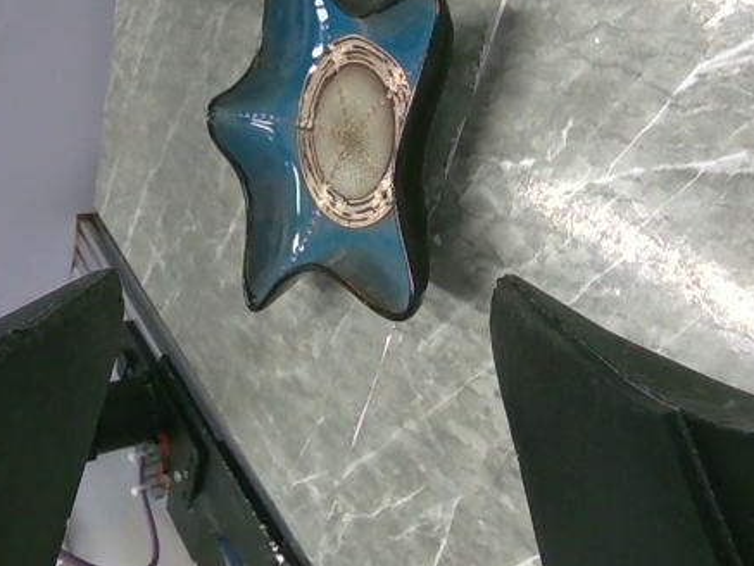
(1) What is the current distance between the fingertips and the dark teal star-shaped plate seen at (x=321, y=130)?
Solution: 259 mm.
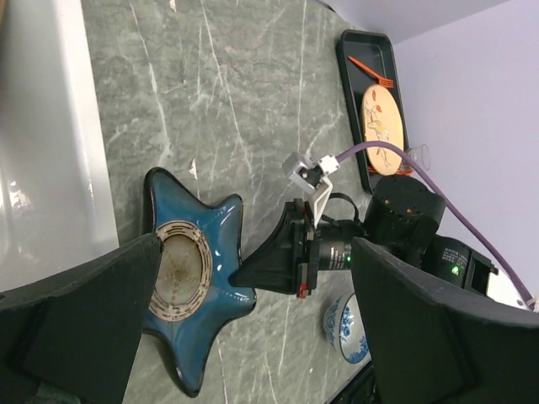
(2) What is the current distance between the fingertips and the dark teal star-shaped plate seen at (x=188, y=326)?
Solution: 247 mm.
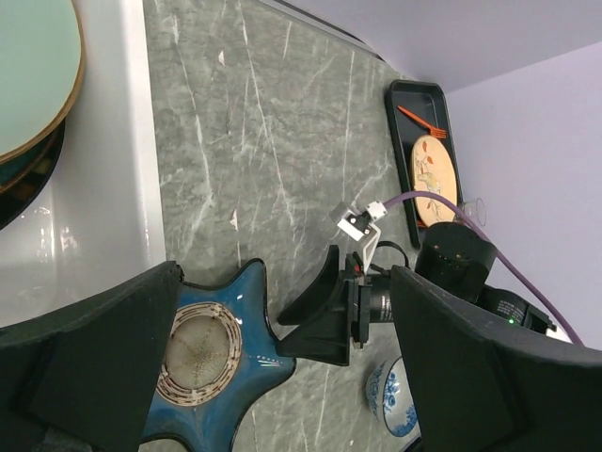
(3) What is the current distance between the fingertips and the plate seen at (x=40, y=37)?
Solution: 195 mm.
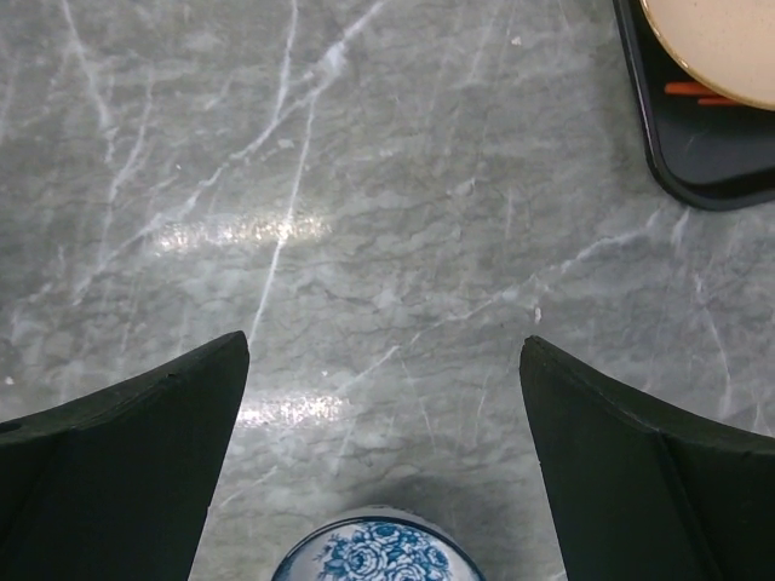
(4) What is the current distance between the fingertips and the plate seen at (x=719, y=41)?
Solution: 246 mm.
